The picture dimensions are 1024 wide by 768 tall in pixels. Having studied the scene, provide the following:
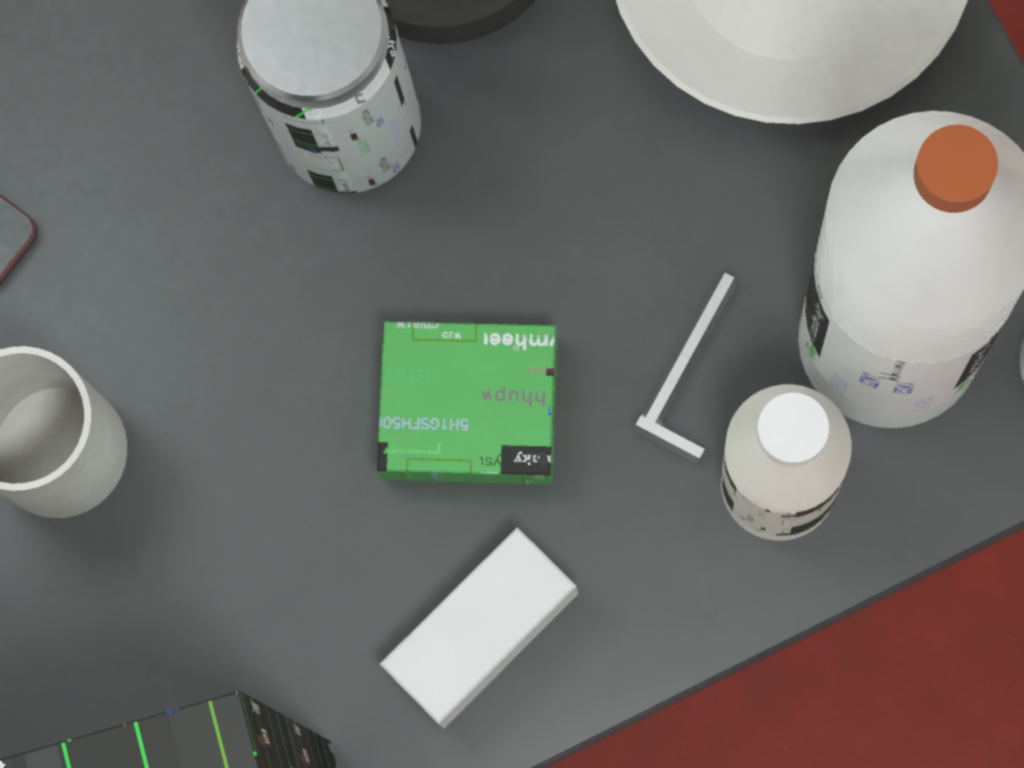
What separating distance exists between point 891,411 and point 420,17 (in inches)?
11.73

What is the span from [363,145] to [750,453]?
23.9cm

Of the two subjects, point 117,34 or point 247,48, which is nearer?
point 247,48

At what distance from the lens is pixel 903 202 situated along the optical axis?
1.05m

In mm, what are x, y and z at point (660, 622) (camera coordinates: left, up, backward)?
(-71, -113, -1305)

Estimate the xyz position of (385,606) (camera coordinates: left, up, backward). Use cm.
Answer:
(6.1, -10.7, -131.3)

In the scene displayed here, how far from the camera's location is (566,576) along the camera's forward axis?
1.28 meters

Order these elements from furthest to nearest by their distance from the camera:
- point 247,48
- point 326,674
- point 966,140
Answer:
point 326,674 → point 247,48 → point 966,140

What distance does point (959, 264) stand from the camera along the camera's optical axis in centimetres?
106.2

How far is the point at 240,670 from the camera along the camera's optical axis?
1.31m

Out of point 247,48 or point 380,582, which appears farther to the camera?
point 380,582

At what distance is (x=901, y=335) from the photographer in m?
1.12

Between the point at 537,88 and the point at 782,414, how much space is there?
0.882 feet

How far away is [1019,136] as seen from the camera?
134.1 cm

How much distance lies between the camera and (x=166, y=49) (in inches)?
54.08

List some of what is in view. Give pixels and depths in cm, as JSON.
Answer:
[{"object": "box", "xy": [467, 402], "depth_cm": 130.1}, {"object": "bottle", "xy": [914, 267], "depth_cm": 106.7}]

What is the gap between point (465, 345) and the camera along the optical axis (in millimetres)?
1307

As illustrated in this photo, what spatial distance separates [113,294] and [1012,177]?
48.4 centimetres
